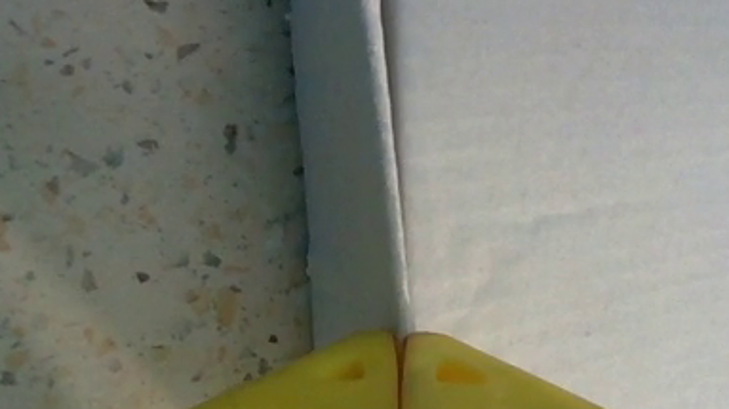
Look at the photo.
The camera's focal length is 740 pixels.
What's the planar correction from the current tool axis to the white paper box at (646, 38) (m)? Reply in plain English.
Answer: Shift 0.04 metres right and 0.03 metres up.
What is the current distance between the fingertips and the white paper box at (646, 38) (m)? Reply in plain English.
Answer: My estimate: 0.06 metres.
